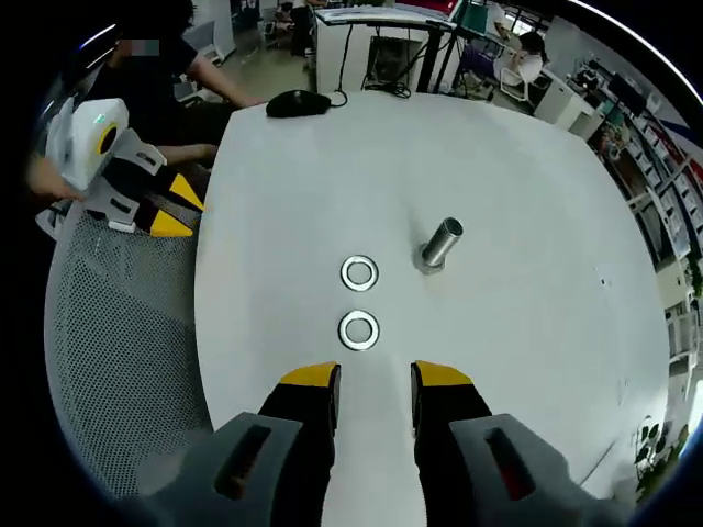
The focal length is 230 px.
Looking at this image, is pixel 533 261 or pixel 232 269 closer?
pixel 232 269

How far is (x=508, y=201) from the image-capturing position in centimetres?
28.1

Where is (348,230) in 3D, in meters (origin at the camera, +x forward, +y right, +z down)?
(0.237, -0.018, -0.033)

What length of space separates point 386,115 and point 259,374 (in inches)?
16.00

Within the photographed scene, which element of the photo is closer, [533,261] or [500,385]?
[500,385]

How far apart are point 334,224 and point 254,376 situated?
169 mm

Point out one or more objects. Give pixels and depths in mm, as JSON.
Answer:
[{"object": "counter", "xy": [527, 275], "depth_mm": 234}]

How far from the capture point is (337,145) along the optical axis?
11.53 inches

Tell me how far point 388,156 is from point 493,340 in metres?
0.26

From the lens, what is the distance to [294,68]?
211.1 cm

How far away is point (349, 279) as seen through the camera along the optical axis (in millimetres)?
214

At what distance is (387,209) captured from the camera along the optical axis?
0.826 feet

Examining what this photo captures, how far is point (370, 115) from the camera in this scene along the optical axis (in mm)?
333

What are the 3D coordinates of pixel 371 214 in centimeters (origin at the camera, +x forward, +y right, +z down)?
(24.7, 0.6, -5.1)

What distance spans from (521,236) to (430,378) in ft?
0.85

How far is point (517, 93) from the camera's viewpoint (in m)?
1.41

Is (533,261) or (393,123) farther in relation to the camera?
(393,123)

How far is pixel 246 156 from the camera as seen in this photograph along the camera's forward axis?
10.94 inches
